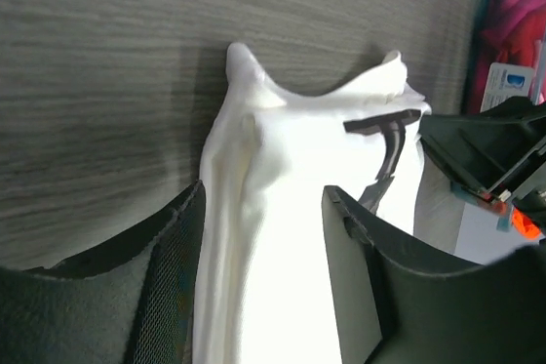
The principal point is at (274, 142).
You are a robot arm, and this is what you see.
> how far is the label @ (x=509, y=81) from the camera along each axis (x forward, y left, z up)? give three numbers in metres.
(0.462, -0.286, 0.074)
